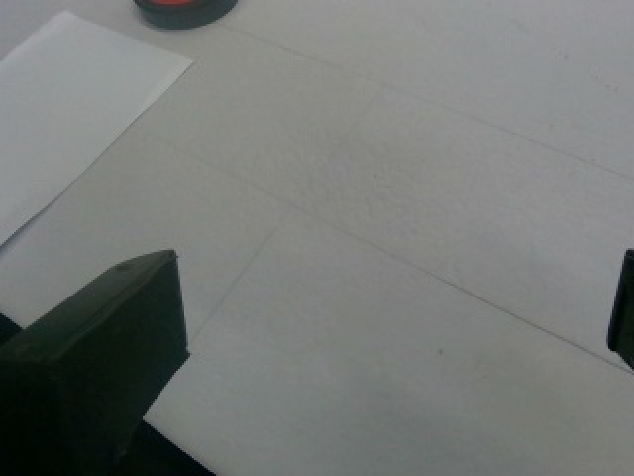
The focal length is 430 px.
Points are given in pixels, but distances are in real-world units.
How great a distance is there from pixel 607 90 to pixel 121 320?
25.8 centimetres

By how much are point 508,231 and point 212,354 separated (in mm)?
138

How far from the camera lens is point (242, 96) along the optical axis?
0.248 metres

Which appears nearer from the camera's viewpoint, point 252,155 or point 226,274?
point 226,274

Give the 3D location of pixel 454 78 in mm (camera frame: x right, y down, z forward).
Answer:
(78, -90, 237)

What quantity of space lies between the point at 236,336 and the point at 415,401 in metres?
0.076

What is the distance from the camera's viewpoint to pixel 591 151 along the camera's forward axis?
0.202m

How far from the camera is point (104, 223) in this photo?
217mm

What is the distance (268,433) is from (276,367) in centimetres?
2.4

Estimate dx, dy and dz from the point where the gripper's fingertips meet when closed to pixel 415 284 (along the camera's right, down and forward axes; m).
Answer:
(0.023, 0.014, 0.071)

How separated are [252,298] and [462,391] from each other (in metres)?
0.094

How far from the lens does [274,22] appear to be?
277mm

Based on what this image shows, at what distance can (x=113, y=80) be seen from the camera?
26.5cm

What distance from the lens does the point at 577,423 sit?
0.148 m

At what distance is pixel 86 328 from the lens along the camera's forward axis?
6.6 cm

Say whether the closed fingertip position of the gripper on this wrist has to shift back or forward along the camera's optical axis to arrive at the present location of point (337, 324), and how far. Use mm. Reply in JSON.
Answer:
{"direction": "forward", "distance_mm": 67}

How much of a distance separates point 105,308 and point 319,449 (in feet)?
0.372

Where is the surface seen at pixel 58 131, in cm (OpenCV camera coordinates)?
(-14.2, -5.9, 24.9)

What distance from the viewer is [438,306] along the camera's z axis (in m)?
0.176

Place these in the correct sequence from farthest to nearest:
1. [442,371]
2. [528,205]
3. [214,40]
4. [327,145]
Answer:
[214,40], [327,145], [528,205], [442,371]

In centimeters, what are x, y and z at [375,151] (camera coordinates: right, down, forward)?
(3.0, -4.4, 21.8)

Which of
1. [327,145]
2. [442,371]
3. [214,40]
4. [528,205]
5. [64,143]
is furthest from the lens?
[214,40]

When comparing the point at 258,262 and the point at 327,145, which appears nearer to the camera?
the point at 258,262

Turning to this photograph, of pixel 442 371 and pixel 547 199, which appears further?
pixel 547 199

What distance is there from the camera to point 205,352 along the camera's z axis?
7.10 inches

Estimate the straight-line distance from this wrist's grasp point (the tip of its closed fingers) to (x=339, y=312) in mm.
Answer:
74

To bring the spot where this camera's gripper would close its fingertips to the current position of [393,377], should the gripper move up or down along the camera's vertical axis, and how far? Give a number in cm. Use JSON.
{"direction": "down", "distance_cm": 4.8}
